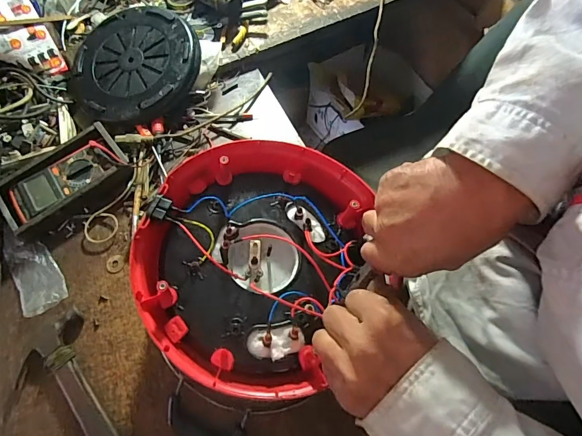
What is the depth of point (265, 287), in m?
0.38
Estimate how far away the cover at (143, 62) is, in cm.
73.7
